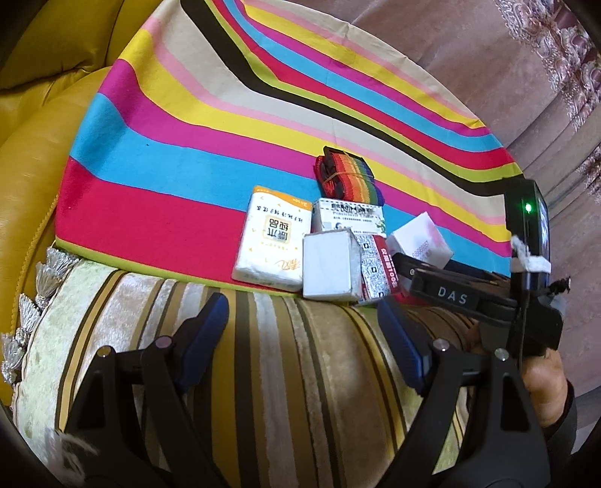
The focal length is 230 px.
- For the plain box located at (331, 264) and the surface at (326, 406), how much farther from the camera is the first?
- Roughly 6.6 centimeters farther from the camera.
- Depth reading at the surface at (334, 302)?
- Its depth is about 16.6 centimeters.
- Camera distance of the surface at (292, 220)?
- 17.8 centimeters.
